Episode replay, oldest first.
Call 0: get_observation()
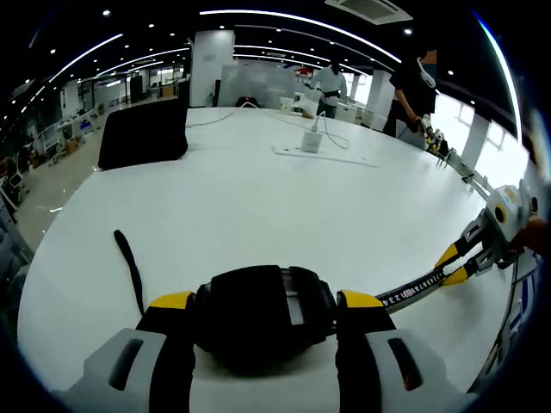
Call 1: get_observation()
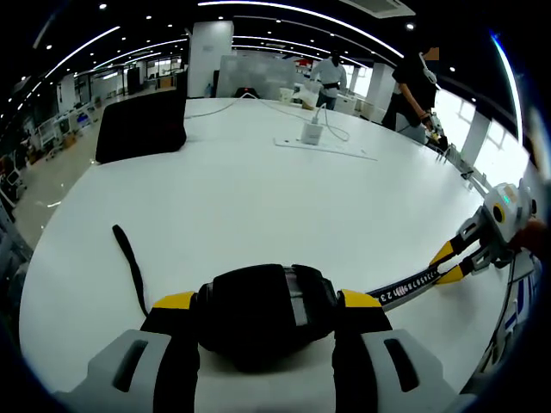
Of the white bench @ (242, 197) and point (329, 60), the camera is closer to the white bench @ (242, 197).
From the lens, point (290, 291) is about 8.0 cm away.
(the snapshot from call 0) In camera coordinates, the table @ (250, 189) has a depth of 28.4 cm.
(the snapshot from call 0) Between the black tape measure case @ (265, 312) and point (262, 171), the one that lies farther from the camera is point (262, 171).
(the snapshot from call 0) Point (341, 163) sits 41.8 cm from the camera.
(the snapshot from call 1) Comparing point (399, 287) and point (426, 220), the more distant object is point (426, 220).
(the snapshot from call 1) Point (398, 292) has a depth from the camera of 15.7 cm.
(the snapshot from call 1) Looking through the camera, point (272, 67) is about 83.1 cm away.
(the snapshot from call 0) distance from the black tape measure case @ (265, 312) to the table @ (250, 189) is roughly 22.8 cm
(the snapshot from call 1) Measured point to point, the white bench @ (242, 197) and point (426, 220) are 37.5 cm apart.
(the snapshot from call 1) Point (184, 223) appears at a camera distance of 20.5 cm.
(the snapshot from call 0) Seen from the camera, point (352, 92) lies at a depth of 499.5 cm.
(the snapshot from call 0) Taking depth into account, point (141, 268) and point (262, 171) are 25.6 cm apart.
